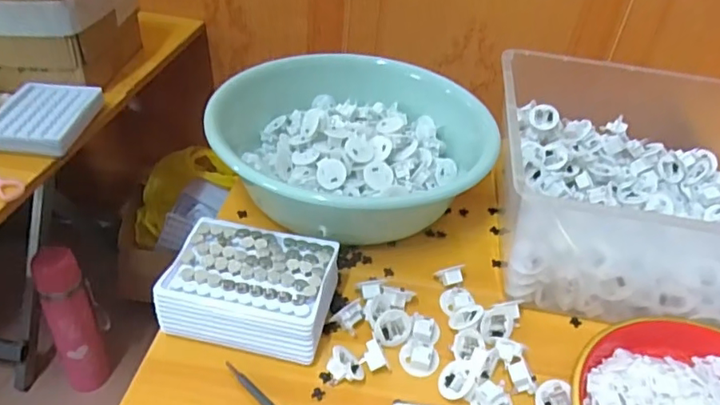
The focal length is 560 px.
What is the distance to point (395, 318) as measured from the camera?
46.9cm

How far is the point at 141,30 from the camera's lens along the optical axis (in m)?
0.805

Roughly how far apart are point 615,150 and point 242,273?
425 mm

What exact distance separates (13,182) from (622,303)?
0.595m

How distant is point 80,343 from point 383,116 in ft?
1.917

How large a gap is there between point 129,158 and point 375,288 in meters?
0.767

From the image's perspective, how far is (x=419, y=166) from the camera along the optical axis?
1.949 feet

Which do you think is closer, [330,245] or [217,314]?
[217,314]

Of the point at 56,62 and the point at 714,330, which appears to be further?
the point at 56,62

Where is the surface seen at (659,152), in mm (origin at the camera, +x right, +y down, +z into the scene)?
(335, -56, 626)

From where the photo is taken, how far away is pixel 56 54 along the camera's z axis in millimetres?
646

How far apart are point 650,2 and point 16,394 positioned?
1125 mm

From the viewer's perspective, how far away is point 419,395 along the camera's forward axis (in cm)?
43.8

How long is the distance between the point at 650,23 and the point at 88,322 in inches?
36.93

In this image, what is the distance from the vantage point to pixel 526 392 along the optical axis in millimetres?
439

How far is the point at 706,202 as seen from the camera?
58.0cm

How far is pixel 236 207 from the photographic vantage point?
1.901 ft

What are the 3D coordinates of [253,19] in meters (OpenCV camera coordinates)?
(-0.170, -0.292, 0.894)

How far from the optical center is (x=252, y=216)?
0.575m

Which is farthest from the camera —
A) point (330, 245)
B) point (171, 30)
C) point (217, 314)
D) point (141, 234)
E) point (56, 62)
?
point (141, 234)

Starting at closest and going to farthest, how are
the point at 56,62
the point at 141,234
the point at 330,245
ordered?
the point at 330,245 → the point at 56,62 → the point at 141,234

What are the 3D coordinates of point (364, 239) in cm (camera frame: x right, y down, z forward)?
(0.5, 3.6, 54.7)
